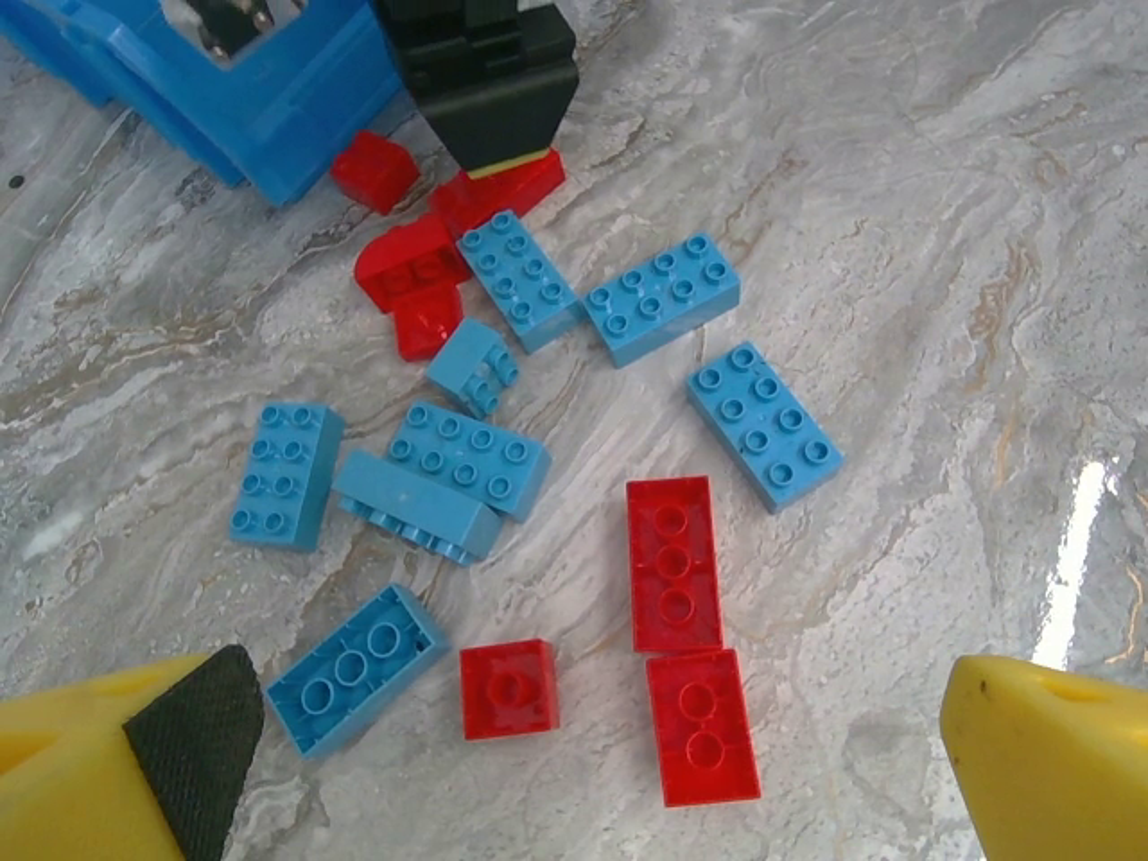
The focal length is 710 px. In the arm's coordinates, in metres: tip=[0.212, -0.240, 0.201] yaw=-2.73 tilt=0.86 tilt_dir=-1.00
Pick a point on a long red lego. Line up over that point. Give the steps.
Long red lego: pixel (704, 736)
Where the gripper would land: (684, 717)
Error right in the image ≈ 0.006 m
Error up in the image ≈ -0.006 m
Image right, in the arm's axes = (cos(yaw), sin(yaw)) = (cos(-2.73), sin(-2.73)) = (-0.916, -0.400)
Image up, in the arm's axes = (-sin(yaw), cos(yaw)) = (0.400, -0.916)
Move = error right * image right + error up * image up = 0.006 * (-0.916, -0.400) + (-0.006) * (0.400, -0.916) = (-0.008, 0.003) m
Target = tip + move = (0.212, -0.240) + (-0.008, 0.003) = (0.204, -0.237) m
Distance to move = sqrt((-0.008)^2 + 0.003^2) = 0.009 m
Already lined up (within 0.02 m)? 0.009 < 0.02, so yes
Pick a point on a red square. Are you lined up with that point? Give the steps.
Red square: pixel (508, 677)
Where the gripper would land: (684, 717)
Error right in the image ≈ -0.063 m
Error up in the image ≈ 0.013 m
Image right, in the arm's axes = (cos(yaw), sin(yaw)) = (cos(-2.73), sin(-2.73)) = (-0.916, -0.400)
Image up, in the arm's axes = (-sin(yaw), cos(yaw)) = (0.400, -0.916)
Move = error right * image right + error up * image up = -0.063 * (-0.916, -0.400) + 0.013 * (0.400, -0.916) = (0.063, 0.013) m
Target = tip + move = (0.212, -0.240) + (0.063, 0.013) = (0.275, -0.227) m
Distance to move = sqrt(0.063^2 + 0.013^2) = 0.064 m
Lined up (within 0.02 m)? 0.064 >= 0.02, so no
